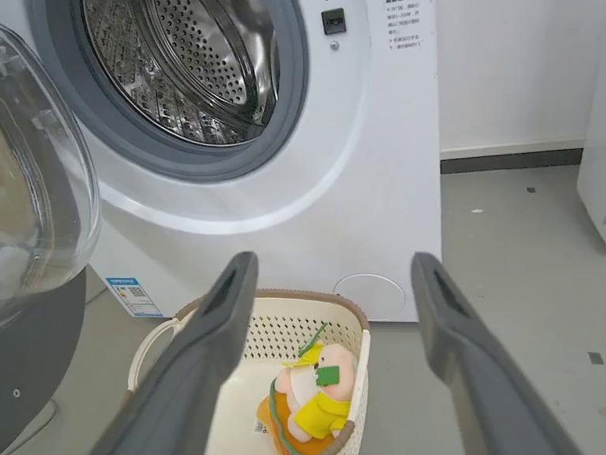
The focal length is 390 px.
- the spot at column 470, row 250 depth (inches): 29.8
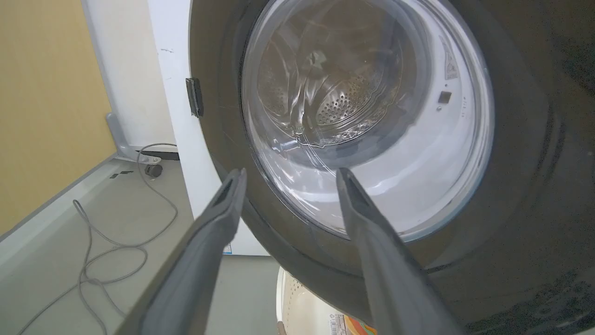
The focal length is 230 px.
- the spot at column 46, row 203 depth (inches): 27.5
